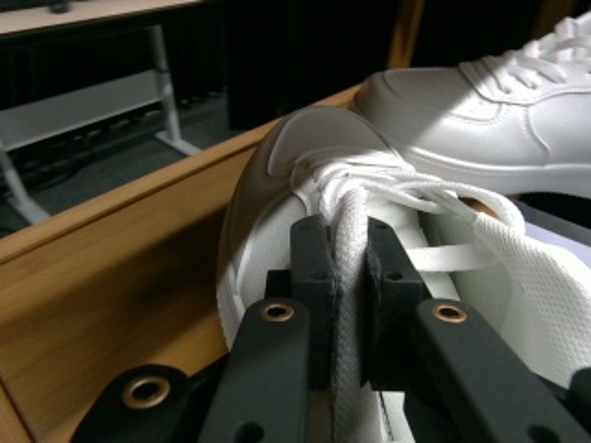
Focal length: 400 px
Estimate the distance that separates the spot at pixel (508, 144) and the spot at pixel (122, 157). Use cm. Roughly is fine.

~206 centimetres

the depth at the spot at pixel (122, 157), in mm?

~2020 millimetres

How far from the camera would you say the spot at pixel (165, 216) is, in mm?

~289 millimetres

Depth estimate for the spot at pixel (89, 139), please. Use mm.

~2130 millimetres

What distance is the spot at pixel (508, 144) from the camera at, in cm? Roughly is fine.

~24 centimetres

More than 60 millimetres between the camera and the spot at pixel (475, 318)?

yes

